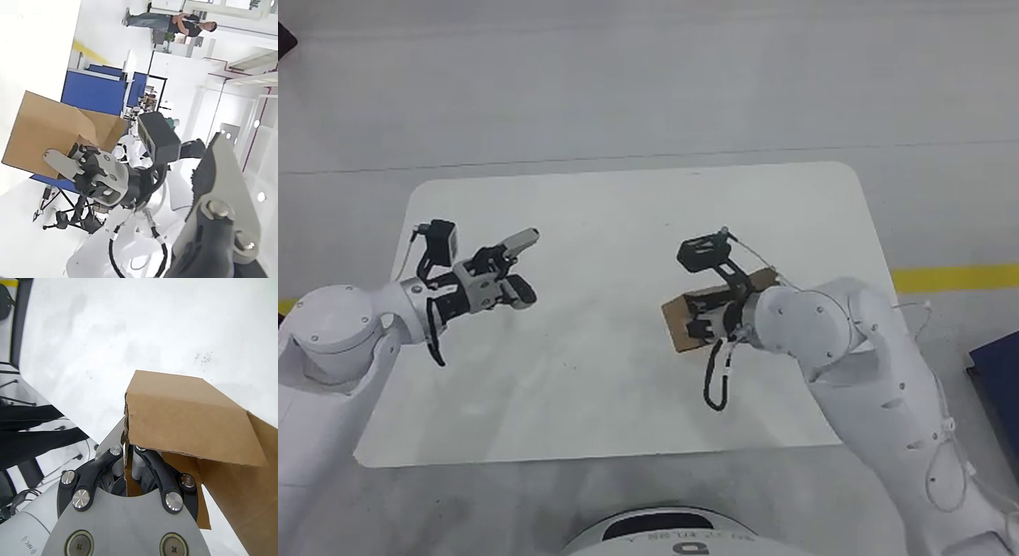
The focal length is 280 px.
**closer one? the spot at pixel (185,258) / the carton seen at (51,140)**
spot at pixel (185,258)

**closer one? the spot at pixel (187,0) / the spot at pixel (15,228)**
spot at pixel (15,228)

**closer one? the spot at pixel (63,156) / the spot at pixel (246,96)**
spot at pixel (63,156)

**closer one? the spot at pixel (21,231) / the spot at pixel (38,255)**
spot at pixel (21,231)

